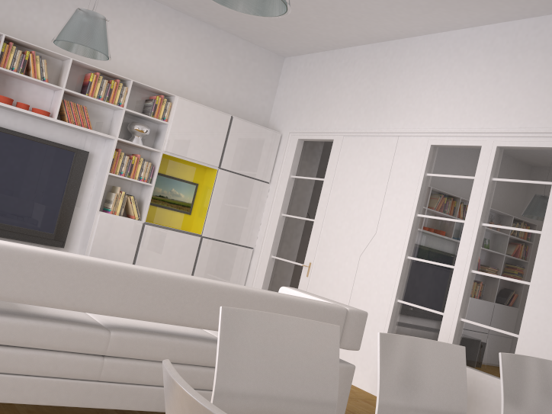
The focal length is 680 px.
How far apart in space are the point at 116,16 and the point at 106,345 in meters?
5.07

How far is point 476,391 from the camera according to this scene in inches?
208

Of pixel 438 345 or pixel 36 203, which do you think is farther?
pixel 36 203

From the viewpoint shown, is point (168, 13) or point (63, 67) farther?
point (168, 13)

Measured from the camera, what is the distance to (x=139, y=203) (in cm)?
776

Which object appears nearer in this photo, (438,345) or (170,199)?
(438,345)

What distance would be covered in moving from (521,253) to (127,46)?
484cm

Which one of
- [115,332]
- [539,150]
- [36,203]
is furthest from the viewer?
[36,203]

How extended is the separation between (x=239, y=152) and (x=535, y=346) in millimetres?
4283

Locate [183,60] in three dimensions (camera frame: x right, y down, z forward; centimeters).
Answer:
(-110, -174, 803)

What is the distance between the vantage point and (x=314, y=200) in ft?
29.8

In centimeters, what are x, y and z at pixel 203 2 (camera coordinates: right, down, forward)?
(-80, -224, 741)

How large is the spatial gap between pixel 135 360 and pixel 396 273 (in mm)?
3322

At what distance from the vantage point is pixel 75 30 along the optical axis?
17.0 ft

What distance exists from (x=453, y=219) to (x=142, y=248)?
11.4ft

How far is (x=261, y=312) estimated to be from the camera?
216 cm

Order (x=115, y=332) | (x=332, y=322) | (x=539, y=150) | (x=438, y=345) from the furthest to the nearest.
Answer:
(x=539, y=150) → (x=332, y=322) → (x=115, y=332) → (x=438, y=345)

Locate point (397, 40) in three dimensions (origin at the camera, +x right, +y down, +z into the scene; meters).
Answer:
(1.27, -1.75, 7.03)

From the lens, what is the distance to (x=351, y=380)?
14.3 ft

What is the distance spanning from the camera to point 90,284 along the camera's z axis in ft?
11.0

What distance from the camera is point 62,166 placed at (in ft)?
23.7

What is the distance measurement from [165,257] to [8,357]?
4547 millimetres

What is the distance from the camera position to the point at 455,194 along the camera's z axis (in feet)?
19.6
